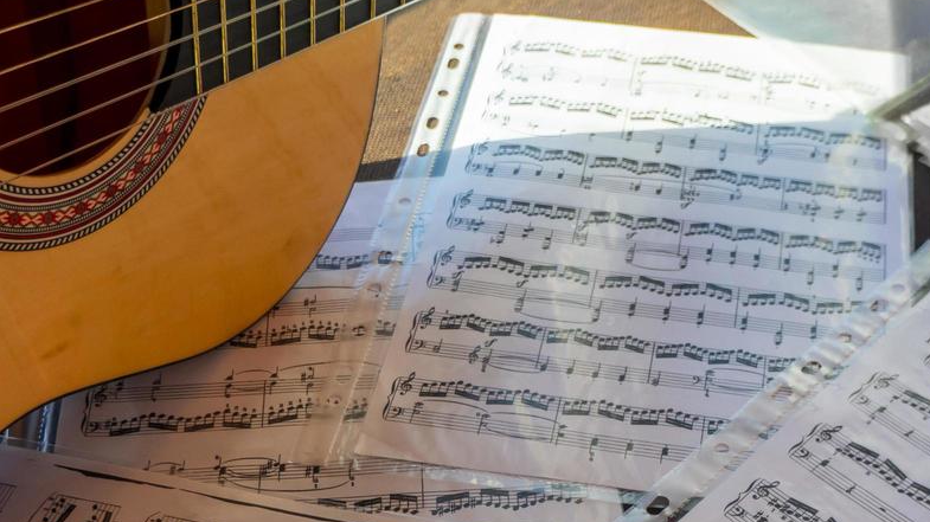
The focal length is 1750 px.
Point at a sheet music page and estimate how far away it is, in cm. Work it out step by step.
Position in the image: (302, 380)
Edges: (71, 395), (630, 500)
Apparent size = sqrt((630 - 71)**2 + (500 - 395)**2) = 569 px
Real size ~ 19.1 cm
Depth = focal length * real size / apparent size = 1750 * 19.1 / 569 = 58.7 cm
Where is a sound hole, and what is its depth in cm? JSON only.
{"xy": [49, 32], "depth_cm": 54.4}
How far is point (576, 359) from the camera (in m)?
0.604
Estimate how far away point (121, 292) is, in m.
0.549
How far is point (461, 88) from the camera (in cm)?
70.2
